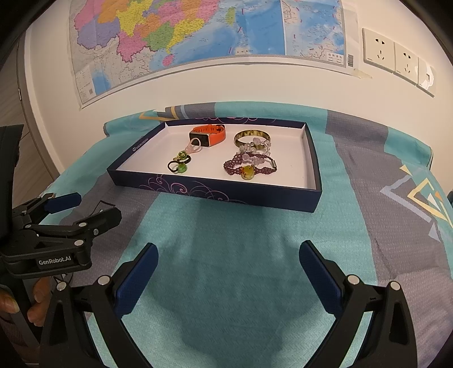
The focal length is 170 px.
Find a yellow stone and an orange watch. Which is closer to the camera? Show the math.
Yellow stone: at (247, 171), depth ≈ 21.0 cm
Orange watch: at (209, 134), depth ≈ 27.2 cm
Depths: 21.0 < 27.2
Closer to the camera: yellow stone
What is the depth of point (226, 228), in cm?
16.8
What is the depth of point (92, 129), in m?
0.540
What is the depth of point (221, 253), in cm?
14.9
